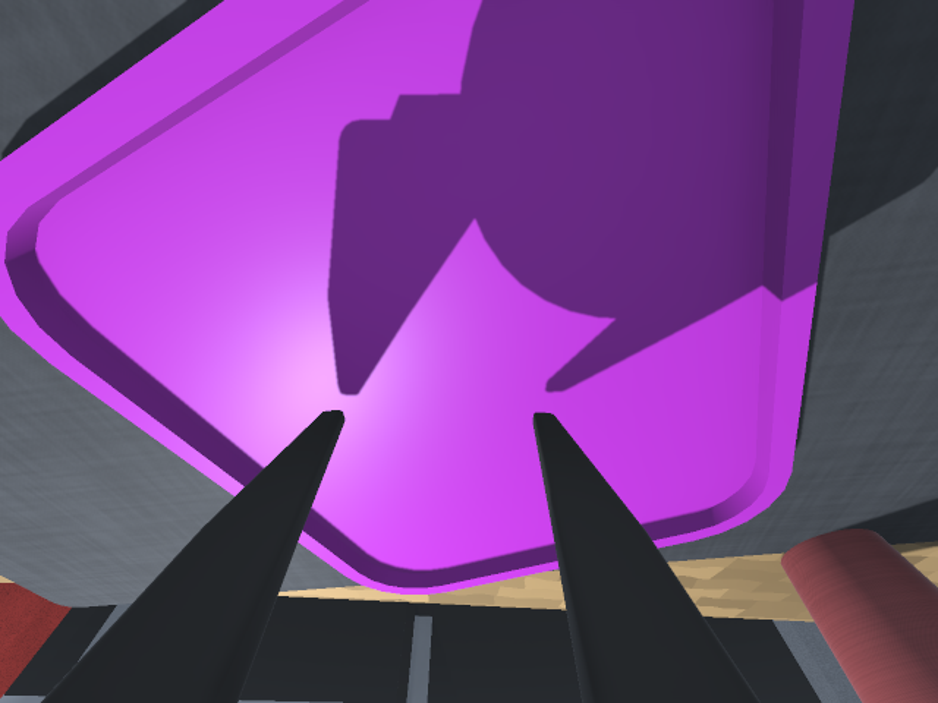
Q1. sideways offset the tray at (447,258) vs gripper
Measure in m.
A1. right: 0.004 metres

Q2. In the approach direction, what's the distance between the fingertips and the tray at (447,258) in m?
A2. 0.008 metres

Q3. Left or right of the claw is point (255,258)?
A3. left

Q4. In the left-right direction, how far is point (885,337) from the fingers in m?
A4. right: 0.139 metres

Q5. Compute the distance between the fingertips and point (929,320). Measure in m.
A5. 0.151 metres

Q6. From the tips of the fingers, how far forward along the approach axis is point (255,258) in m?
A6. 0.007 metres

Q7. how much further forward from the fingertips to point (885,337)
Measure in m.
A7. 0.014 metres

